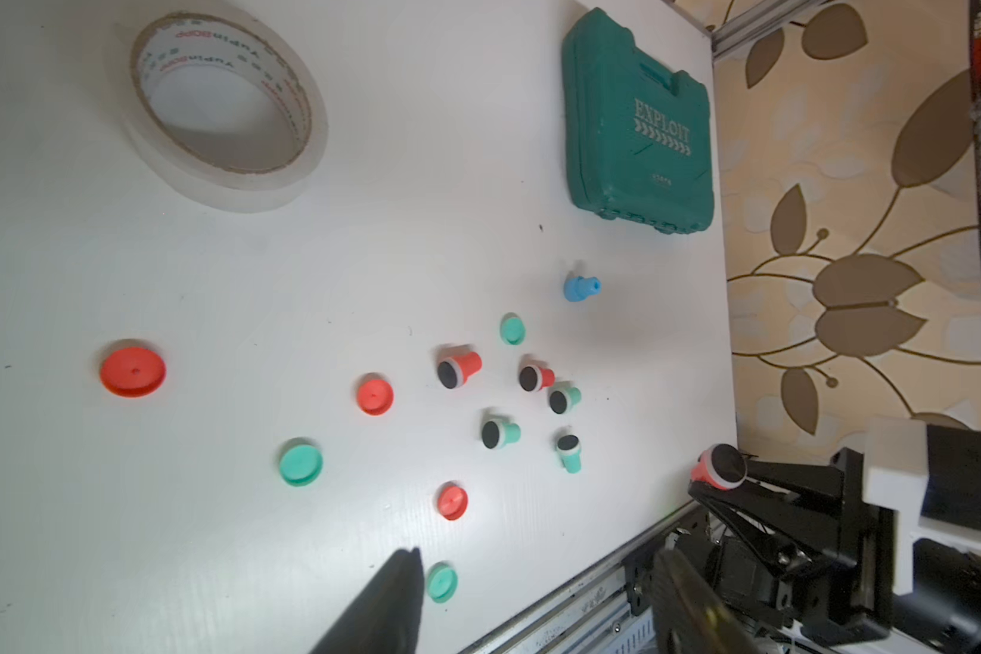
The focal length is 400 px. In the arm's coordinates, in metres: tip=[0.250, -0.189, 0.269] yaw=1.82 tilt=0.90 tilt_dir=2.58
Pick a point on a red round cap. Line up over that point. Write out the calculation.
Red round cap: pixel (132, 373)
Spot straight below the gripper: (300, 452)
Error right in the picture ~ -0.085 m
Error up in the picture ~ 0.050 m
Picture right, in the arm's axes = (cos(yaw), sin(yaw)) = (cos(1.82), sin(1.82)) = (-0.247, 0.969)
Picture up, in the arm's axes = (-sin(yaw), cos(yaw)) = (-0.969, -0.247)
Move = error right * picture right + error up * picture up = -0.085 * (-0.247, 0.969) + 0.050 * (-0.969, -0.247) = (-0.027, -0.095) m
New position = tip + move = (0.250, -0.189) + (-0.027, -0.095) = (0.223, -0.284) m
Length of the move = sqrt((-0.027)**2 + (-0.095)**2) = 0.099 m
Lined up before moving (within 0.02 m)? 0.099 >= 0.02, so no
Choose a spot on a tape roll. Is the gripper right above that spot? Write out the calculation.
Tape roll: pixel (176, 33)
Spot straight below the gripper: (300, 452)
Error right in the picture ~ -0.078 m
Error up in the picture ~ 0.222 m
Picture right, in the arm's axes = (cos(yaw), sin(yaw)) = (cos(1.82), sin(1.82)) = (-0.247, 0.969)
Picture up, in the arm's axes = (-sin(yaw), cos(yaw)) = (-0.969, -0.247)
Move = error right * picture right + error up * picture up = -0.078 * (-0.247, 0.969) + 0.222 * (-0.969, -0.247) = (-0.196, -0.130) m
New position = tip + move = (0.250, -0.189) + (-0.196, -0.130) = (0.054, -0.319) m
Length of the move = sqrt((-0.196)**2 + (-0.130)**2) = 0.235 m
Lined up (within 0.02 m)? 0.235 >= 0.02, so no
